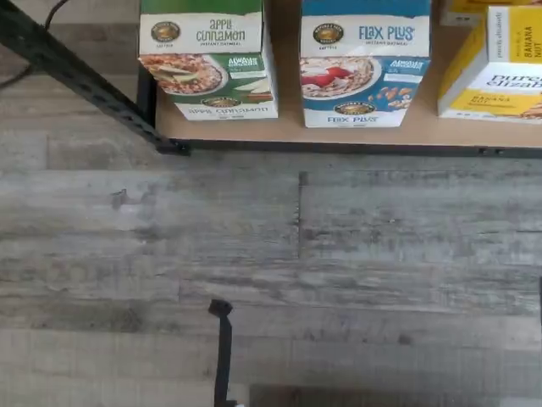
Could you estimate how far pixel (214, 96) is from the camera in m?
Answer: 0.602 m
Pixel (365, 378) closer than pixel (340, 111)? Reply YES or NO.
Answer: NO
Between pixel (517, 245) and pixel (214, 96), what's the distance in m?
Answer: 0.470 m
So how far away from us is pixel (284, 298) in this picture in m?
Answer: 0.754 m
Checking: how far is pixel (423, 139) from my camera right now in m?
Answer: 0.682 m
